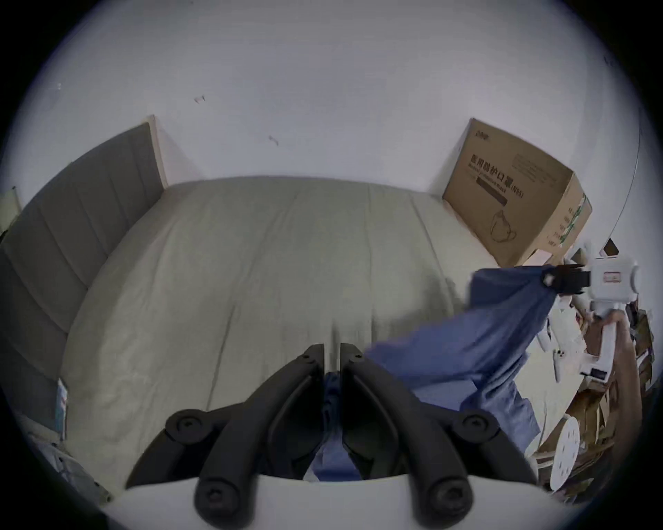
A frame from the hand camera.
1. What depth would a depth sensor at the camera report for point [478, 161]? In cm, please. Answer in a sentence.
Point [478, 161] has a depth from the camera of 68.0cm.
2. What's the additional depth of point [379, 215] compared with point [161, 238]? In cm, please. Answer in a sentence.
The difference in camera distance, point [379, 215] minus point [161, 238], is 21.5cm.
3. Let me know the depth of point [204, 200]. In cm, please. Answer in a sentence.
The camera is separated from point [204, 200] by 61.8cm.
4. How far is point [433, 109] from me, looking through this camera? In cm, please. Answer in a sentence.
Looking through the camera, point [433, 109] is about 62.1cm away.
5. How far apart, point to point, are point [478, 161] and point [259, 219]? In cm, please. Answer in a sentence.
Measured point to point, point [478, 161] and point [259, 219] are 99.4cm apart.
